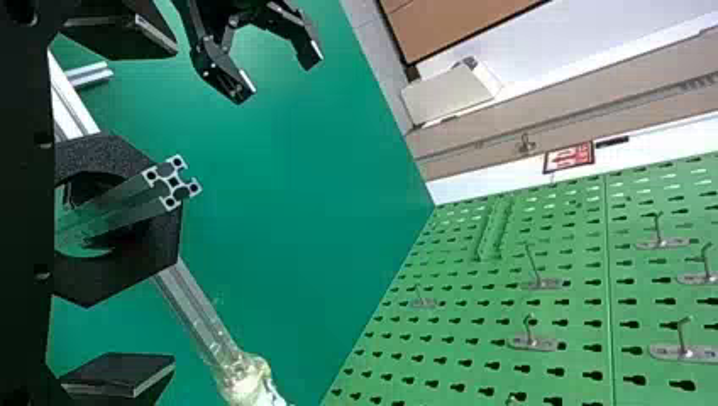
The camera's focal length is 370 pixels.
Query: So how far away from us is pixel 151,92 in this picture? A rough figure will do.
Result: 60 cm
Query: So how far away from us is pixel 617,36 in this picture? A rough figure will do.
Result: 229 cm
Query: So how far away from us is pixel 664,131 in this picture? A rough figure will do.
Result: 121 cm
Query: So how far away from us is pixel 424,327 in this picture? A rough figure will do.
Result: 78 cm
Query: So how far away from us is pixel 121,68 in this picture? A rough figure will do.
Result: 57 cm
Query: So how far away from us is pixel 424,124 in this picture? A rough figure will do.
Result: 286 cm
